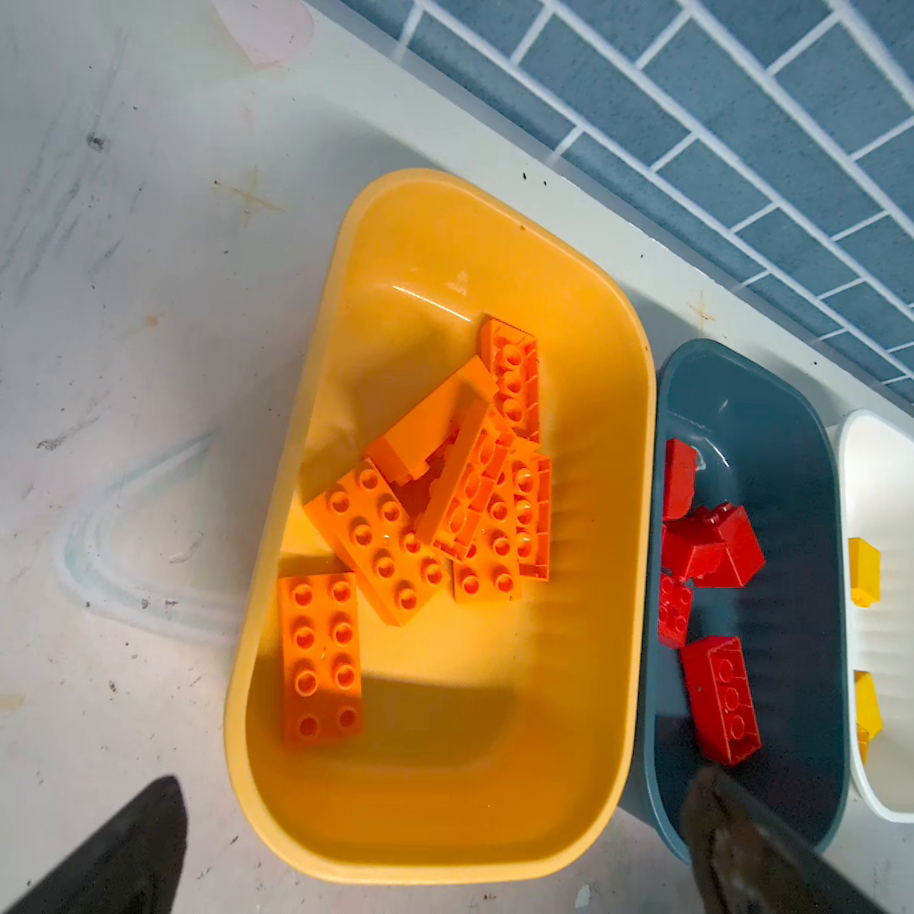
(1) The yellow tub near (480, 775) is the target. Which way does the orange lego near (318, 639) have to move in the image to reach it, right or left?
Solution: right
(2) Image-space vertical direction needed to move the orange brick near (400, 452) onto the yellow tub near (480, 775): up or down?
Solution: down
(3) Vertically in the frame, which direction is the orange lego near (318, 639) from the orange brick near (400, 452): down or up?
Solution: down
